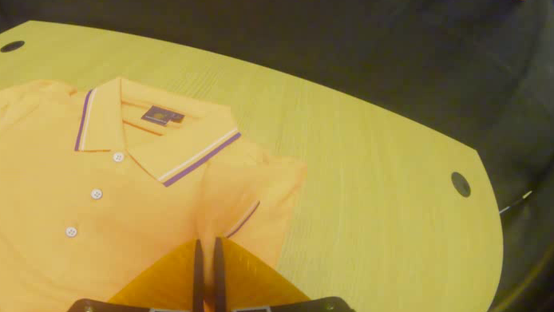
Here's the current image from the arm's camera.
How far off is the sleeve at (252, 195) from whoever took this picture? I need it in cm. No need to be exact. about 21 centimetres
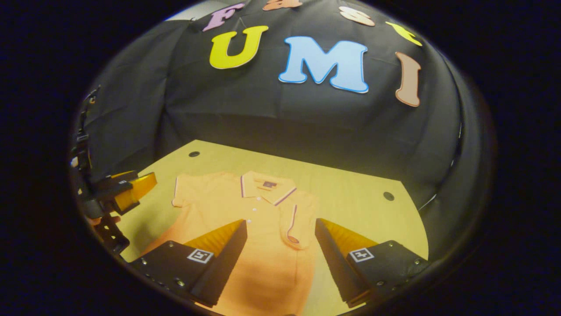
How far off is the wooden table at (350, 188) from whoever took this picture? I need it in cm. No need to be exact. about 45 centimetres
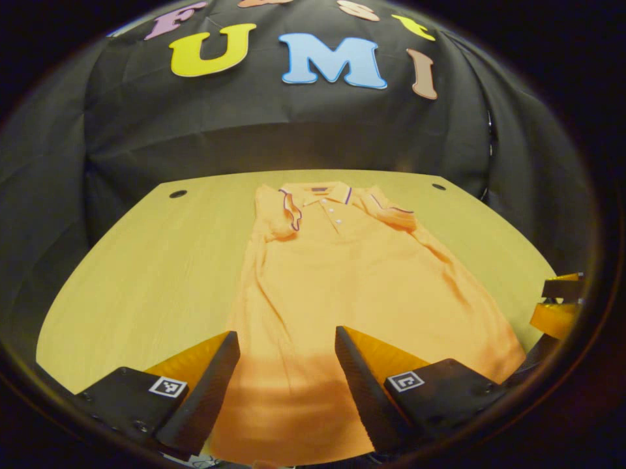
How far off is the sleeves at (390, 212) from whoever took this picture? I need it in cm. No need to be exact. about 37 centimetres
